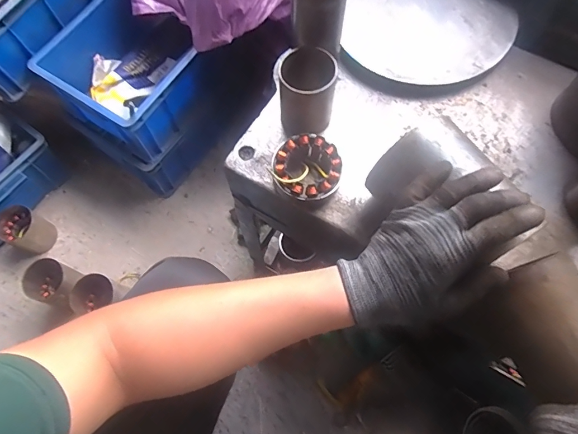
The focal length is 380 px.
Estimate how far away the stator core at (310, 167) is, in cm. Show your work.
Opposite edges: (269, 171), (341, 171)
Actual size ≈ 9.2 cm
Size in pixels = 341 − 269 = 72 px
Distance from the camera = focal length × actual size ÷ size in pixels = 380 × 9.2 ÷ 72 = 48.6 cm
